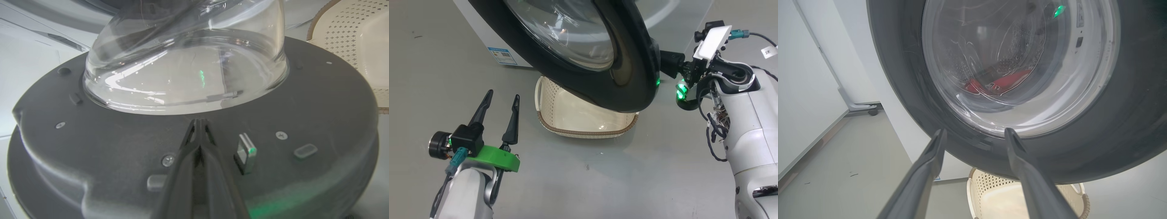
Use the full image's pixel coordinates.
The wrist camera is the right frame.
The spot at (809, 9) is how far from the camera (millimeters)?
Maybe 687 millimeters.

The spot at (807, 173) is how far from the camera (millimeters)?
Maybe 624 millimeters.

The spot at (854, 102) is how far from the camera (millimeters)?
Maybe 1005 millimeters.

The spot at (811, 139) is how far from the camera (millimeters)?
Maybe 768 millimeters.

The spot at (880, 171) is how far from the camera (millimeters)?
Maybe 600 millimeters.

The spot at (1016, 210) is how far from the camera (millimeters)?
Maybe 439 millimeters.

